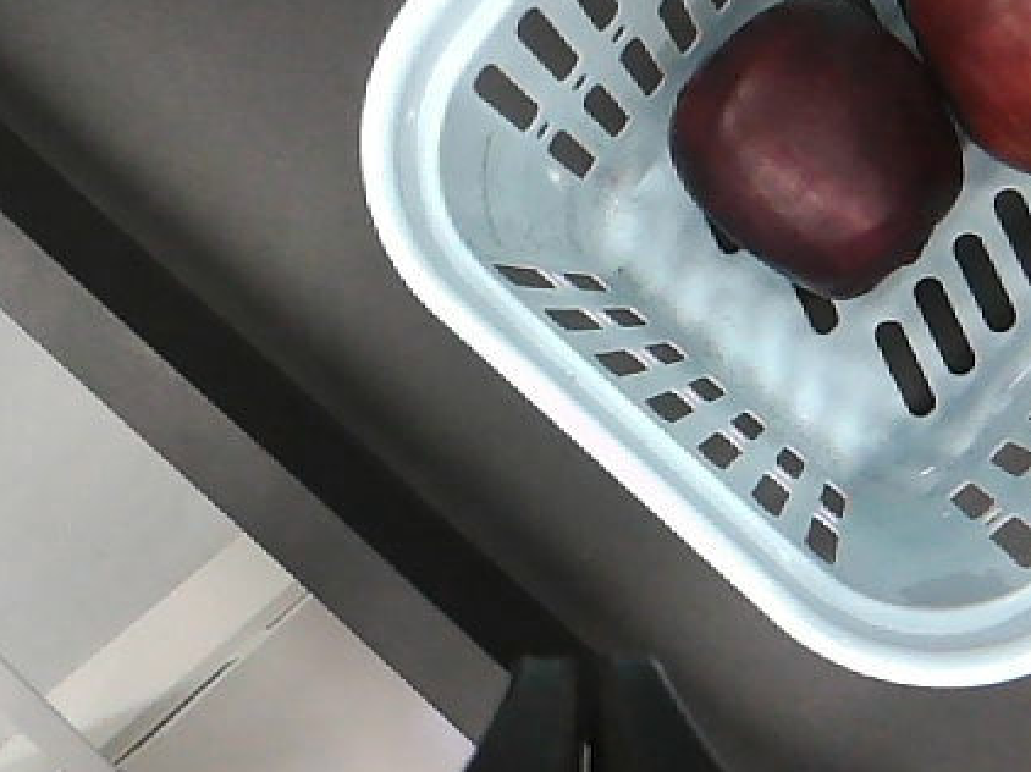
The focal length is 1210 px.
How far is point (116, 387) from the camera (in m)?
0.368
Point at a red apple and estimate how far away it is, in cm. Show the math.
Location: (814, 140)
Endpoints: (721, 47), (920, 246)
Span in the image = √((920 − 721)² + (246 − 47)²) = 281 px
Actual span ≈ 7.9 cm
Depth = focal length × actual span ÷ span in the image = 1210 × 7.9 ÷ 281 = 34.0 cm
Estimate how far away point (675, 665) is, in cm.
39.9
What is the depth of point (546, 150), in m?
0.339
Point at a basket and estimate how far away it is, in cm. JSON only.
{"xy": [951, 470], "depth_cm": 37.9}
